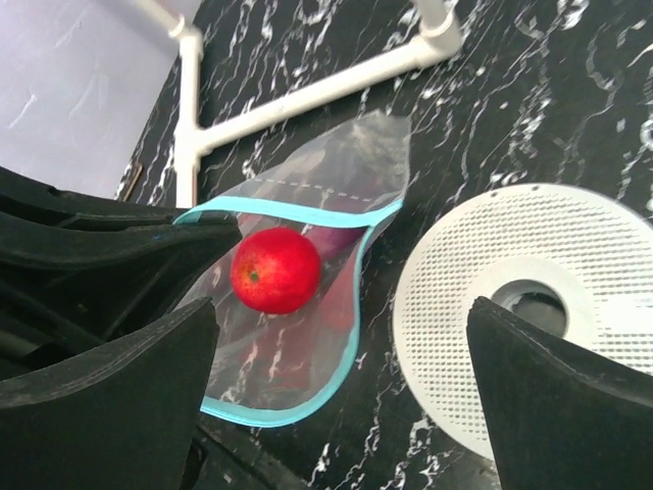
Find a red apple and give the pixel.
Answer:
(275,270)

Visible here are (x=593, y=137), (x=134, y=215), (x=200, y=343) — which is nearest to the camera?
(x=200, y=343)

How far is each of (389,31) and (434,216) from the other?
0.239m

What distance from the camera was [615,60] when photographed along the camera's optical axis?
0.374 m

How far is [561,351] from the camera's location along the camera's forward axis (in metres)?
0.093

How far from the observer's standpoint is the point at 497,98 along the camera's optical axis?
0.423 m

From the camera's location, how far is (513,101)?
1.356ft

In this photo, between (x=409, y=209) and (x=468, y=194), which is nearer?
(x=468, y=194)

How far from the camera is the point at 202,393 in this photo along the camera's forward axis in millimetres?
135

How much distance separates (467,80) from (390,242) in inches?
7.21

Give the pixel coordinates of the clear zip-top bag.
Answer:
[342, 168]

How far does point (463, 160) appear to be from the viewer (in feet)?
1.393

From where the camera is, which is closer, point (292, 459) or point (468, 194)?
point (468, 194)

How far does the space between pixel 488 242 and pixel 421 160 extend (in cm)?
14.8

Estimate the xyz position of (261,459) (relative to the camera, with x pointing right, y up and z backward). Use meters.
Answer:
(-0.067, -0.224, -0.460)

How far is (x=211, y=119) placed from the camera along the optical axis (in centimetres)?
63.5

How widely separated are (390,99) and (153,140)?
1.304ft

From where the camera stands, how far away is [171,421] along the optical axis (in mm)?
112

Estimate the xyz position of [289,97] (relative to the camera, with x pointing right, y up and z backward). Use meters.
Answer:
(-0.043, 0.174, -0.527)
